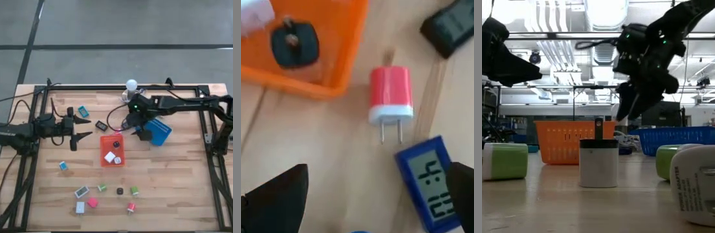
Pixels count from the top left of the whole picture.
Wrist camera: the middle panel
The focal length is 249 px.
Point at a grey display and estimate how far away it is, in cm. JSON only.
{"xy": [431, 184], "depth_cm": 18.2}
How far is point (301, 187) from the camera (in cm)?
9.5
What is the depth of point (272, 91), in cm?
19.4
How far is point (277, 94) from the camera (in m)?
0.194
